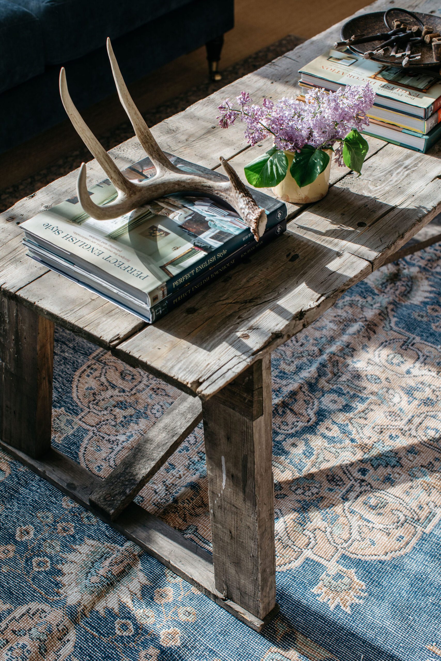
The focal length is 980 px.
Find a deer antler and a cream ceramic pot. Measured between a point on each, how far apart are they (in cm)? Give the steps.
Deer antler: pixel (161, 164), depth ≈ 144.2 cm
Cream ceramic pot: pixel (305, 191), depth ≈ 147.8 cm
Difference in the image plane ≈ 21.9 cm
Depth difference = 147.8 − 144.2 = 3.6 cm
Straight-line distance = √(difference in the image plane² + depth difference²) = √(21.9² + 3.6²) = 22.2 cm
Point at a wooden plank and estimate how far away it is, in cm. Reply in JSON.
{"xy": [242, 489], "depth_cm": 135.1}
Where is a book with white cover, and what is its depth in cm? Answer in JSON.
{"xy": [147, 236], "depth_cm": 132.3}
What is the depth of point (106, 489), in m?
1.597
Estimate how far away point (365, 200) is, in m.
1.498
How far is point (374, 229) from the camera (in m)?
1.431
